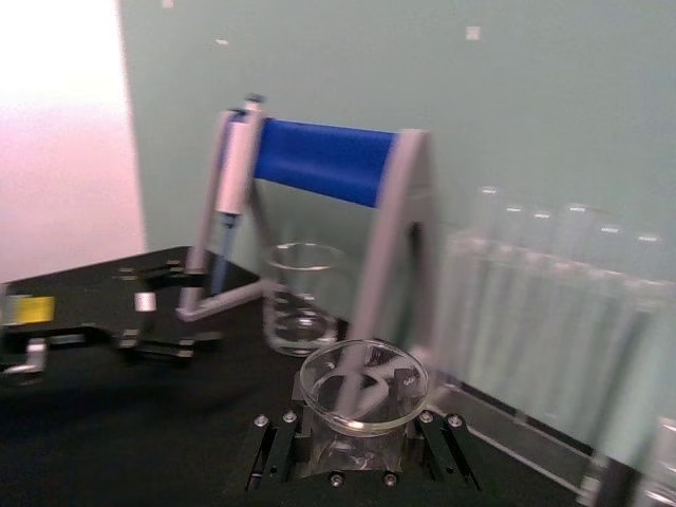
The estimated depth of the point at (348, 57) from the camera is 482 millimeters.
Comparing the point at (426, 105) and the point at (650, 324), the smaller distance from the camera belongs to the point at (650, 324).
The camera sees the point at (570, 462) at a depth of 360 millimeters.
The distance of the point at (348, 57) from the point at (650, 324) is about 402 millimeters.
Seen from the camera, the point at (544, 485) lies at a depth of 340 millimeters.
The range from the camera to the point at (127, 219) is 989 millimeters.
